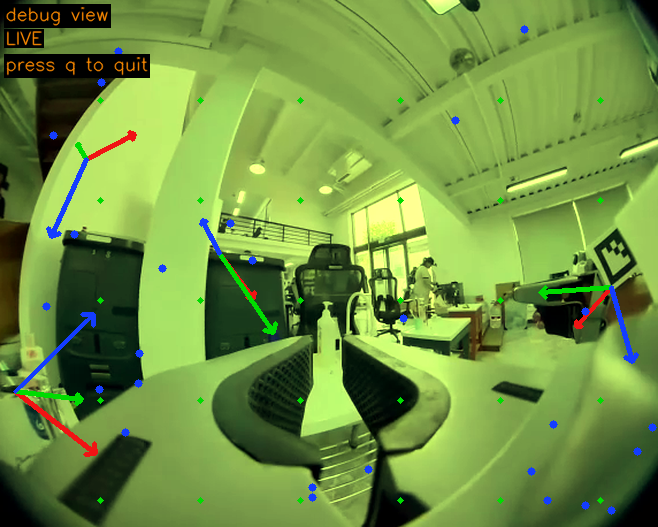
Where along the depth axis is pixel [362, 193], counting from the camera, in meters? 6.49m
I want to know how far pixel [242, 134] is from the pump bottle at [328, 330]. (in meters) 6.39m
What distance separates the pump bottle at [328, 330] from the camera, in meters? 0.79m
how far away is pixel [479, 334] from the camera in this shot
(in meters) 2.30m
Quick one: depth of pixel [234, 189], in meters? 5.60m
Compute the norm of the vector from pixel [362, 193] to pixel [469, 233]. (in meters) 4.03m
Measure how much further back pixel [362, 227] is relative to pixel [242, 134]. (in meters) 2.77m
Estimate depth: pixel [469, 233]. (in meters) 4.03m
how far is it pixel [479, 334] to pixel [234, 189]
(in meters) 7.92m
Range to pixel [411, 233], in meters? 5.59m
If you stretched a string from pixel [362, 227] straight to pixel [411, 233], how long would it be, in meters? 2.17m
